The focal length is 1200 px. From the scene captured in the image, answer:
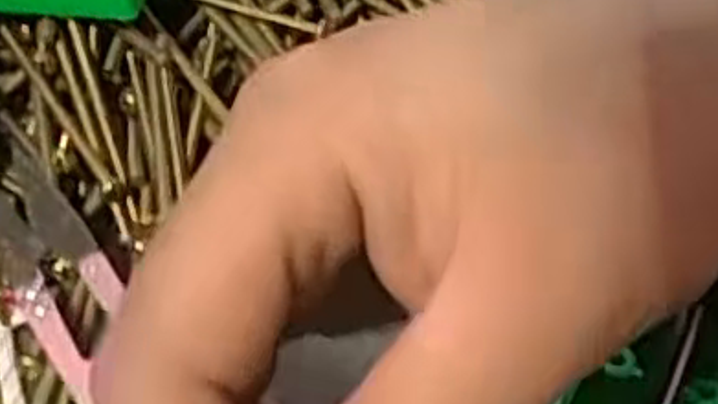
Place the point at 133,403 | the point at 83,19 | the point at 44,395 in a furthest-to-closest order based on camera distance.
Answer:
the point at 83,19 → the point at 44,395 → the point at 133,403

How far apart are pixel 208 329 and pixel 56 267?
13.8 centimetres

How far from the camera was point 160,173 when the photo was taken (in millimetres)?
283

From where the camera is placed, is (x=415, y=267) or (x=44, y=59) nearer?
(x=415, y=267)

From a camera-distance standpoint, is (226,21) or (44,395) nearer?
(44,395)

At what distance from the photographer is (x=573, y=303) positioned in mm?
154

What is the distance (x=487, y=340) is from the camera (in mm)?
152

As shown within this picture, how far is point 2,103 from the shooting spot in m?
0.304

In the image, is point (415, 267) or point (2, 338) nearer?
point (415, 267)

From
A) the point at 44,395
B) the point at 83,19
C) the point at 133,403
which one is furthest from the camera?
the point at 83,19

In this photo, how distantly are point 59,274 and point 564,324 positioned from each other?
150mm

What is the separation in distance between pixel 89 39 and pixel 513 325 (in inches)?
6.87

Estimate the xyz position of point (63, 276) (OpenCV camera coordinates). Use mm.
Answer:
(-67, 17, 271)

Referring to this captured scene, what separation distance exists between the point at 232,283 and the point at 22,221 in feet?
0.477

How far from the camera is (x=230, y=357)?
0.469ft

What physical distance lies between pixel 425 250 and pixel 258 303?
23 mm

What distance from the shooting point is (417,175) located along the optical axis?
0.151m

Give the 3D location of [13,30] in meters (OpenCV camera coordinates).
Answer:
(-0.088, -0.044, 0.301)

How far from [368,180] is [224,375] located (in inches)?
1.18

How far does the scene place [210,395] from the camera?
14.1 centimetres

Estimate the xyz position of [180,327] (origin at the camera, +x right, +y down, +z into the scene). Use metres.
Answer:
(-0.021, 0.015, 0.141)

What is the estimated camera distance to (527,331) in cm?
15.2

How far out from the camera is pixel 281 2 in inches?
12.31
